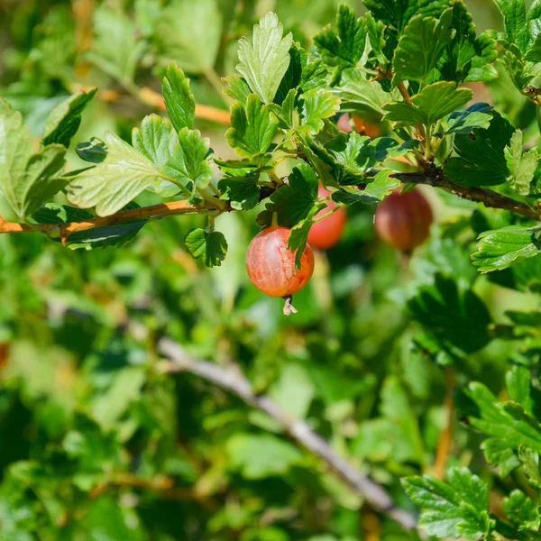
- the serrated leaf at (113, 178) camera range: 8.4 inches
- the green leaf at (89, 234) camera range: 8.9 inches
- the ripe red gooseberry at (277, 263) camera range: 9.2 inches
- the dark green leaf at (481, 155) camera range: 9.0 inches
